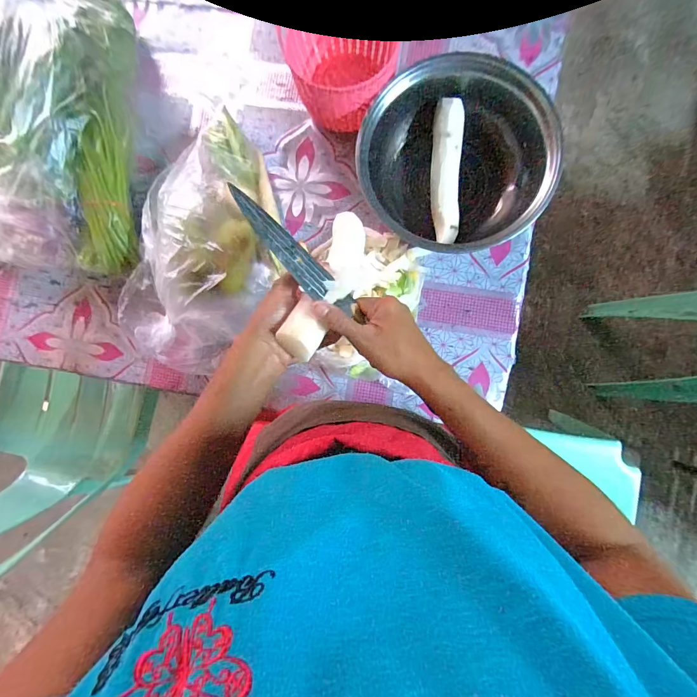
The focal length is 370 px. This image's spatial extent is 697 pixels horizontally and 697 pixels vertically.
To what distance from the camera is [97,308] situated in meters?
0.64

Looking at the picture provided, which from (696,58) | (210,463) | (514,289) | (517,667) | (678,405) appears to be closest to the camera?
(517,667)

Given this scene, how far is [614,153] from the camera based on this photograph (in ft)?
4.00

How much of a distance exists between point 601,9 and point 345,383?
5.540 feet

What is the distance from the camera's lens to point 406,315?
1.203 ft

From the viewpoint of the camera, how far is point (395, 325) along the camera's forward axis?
35.7 cm

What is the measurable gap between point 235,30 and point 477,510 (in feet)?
2.71

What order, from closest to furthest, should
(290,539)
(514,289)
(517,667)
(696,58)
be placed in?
(517,667)
(290,539)
(514,289)
(696,58)

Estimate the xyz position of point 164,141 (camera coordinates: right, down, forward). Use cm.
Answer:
(-32.2, -36.1, 64.8)

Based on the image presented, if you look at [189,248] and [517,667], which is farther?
[189,248]

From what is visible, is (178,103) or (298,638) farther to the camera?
(178,103)

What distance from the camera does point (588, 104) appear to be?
4.069 feet

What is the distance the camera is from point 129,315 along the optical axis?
565 mm

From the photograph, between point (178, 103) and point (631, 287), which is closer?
point (178, 103)

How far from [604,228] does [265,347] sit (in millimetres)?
1289

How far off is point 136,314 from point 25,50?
0.38 m

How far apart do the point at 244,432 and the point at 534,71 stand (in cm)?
72.9

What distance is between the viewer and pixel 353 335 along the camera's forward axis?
0.35 m

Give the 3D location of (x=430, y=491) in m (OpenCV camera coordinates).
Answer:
(0.048, 0.083, 0.216)

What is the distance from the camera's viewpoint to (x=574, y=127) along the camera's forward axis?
128.0 centimetres

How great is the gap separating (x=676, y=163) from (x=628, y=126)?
238 mm

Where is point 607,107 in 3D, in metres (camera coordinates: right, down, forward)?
(0.852, -0.793, 1.219)

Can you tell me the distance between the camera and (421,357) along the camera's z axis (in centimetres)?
34.9
